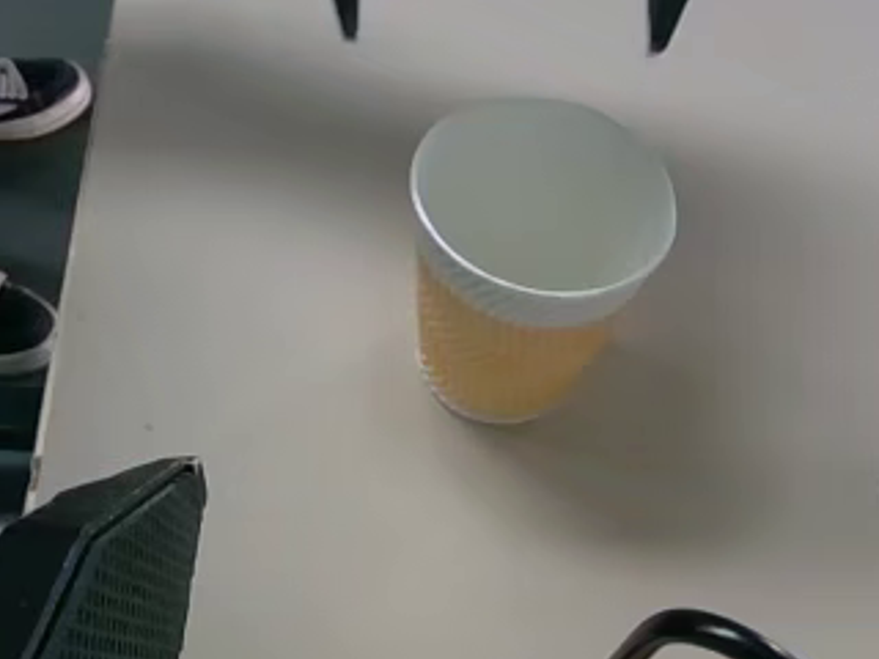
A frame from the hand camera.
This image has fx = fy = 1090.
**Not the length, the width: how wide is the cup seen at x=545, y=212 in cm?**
6.4

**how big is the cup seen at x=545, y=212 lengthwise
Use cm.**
9.5

